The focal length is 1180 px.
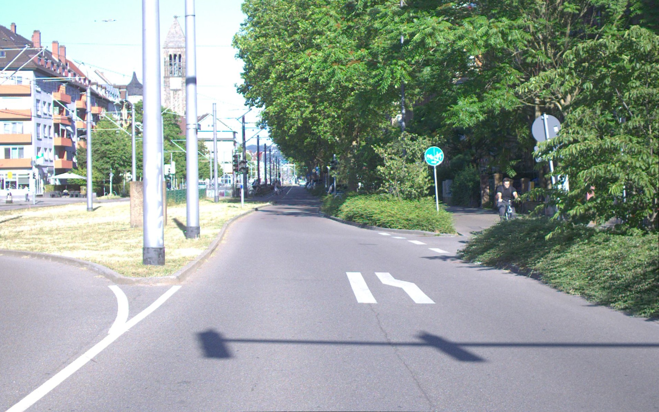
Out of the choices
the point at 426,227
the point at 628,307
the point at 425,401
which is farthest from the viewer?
the point at 426,227

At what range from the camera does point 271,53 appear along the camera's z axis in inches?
2867

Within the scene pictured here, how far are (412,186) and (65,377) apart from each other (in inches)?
1242

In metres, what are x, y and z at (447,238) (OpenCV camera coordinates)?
(3.20, 0.97, 31.40)

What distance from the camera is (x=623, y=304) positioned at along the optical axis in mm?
14918

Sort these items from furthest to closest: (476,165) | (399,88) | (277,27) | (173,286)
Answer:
(277,27) → (476,165) → (399,88) → (173,286)

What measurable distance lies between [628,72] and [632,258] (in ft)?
10.9

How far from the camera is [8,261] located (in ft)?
77.2

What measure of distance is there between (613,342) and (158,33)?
35.9 ft

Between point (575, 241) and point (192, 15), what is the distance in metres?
14.3

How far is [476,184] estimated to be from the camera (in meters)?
64.0

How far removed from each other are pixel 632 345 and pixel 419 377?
294 centimetres

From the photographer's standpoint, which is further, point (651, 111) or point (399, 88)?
point (399, 88)

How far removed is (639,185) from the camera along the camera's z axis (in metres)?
16.4

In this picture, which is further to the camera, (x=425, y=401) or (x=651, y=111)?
(x=651, y=111)

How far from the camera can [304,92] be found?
7122cm

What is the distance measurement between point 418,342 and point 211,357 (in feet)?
7.60

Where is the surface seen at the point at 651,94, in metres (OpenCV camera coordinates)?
(4.63, -1.52, 16.79)

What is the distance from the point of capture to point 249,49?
249 feet

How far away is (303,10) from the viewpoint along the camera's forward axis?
70.6 m

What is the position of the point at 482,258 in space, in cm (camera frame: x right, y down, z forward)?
(316, 113, 2388)

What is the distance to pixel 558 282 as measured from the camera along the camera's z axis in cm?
1819

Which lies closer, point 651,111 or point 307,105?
point 651,111
